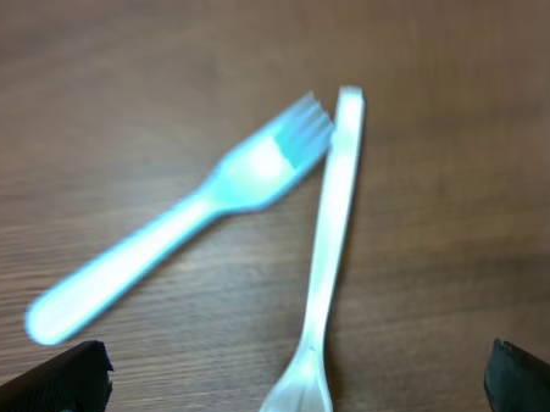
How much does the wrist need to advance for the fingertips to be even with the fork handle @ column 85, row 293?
2.8 in along the approach axis.
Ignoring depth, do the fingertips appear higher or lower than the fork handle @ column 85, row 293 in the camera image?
In the camera image, the fingertips appear lower than the fork handle @ column 85, row 293.
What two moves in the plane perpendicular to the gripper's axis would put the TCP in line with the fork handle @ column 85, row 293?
Shift 3.7 in left and 1.3 in down.
